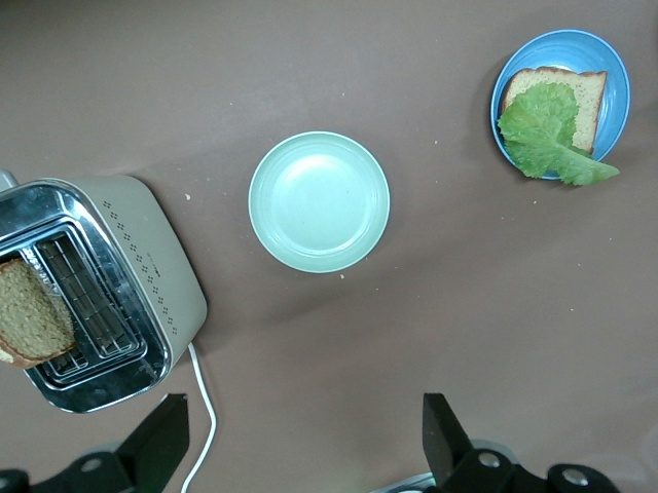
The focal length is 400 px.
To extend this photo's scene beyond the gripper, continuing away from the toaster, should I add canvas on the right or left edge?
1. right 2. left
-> 1
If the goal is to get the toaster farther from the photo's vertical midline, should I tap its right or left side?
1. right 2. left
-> 1
